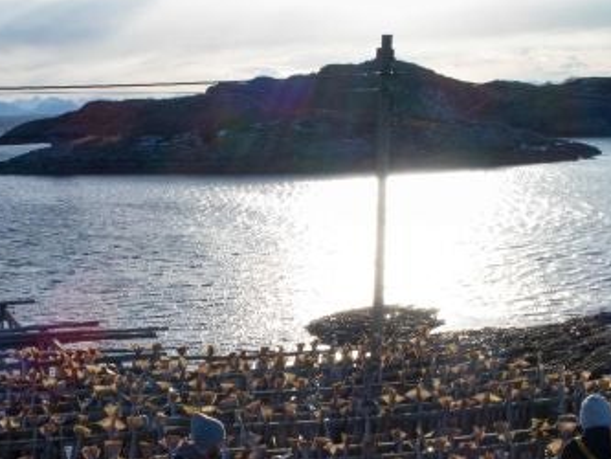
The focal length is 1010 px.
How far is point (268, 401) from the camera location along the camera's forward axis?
597 inches

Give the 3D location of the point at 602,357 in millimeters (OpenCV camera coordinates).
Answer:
(8340, 3729, 30883)

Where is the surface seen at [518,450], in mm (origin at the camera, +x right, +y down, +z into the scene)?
(2583, 2759, 13065)

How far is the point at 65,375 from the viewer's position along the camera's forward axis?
50.5 feet

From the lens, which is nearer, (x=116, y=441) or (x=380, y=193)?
(x=116, y=441)

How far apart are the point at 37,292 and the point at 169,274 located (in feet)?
27.8

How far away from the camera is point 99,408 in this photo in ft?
46.1

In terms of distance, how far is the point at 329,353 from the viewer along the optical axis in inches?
684

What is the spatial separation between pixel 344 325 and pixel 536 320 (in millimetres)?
9477

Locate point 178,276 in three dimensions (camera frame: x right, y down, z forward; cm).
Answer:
(-697, 258, 5556)

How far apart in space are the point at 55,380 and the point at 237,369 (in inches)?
116

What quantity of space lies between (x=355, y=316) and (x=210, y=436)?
3509 cm

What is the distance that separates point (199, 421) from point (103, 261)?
5303 cm

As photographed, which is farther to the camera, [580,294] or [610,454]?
[580,294]

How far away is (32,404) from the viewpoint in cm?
1425

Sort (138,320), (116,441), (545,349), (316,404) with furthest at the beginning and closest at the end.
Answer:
(138,320) > (545,349) > (316,404) > (116,441)

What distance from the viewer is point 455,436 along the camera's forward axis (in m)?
14.0

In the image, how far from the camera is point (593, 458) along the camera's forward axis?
8.67m

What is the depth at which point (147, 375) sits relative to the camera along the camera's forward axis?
15.6 metres

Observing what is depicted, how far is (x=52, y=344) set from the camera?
2173 centimetres

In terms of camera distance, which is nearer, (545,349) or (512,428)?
(512,428)

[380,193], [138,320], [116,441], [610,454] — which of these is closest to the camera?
[610,454]

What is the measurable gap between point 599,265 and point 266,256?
752 inches
